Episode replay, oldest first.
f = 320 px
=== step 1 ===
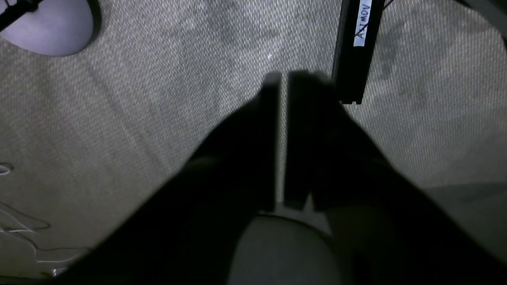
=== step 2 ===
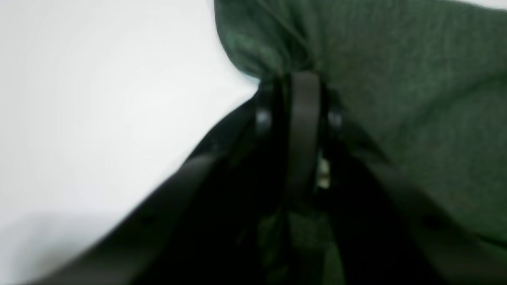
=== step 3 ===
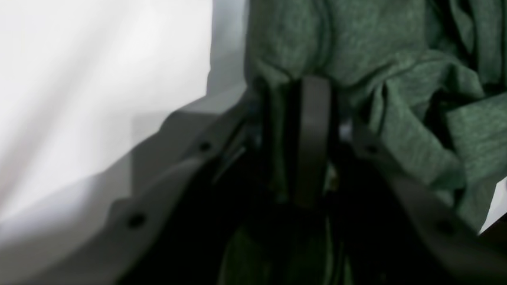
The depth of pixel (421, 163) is 13.0 cm.
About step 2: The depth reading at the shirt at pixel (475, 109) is 12.9 cm.
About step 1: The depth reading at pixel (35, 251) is 152.2 cm.
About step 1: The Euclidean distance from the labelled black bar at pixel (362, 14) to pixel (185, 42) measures 38.4 cm.
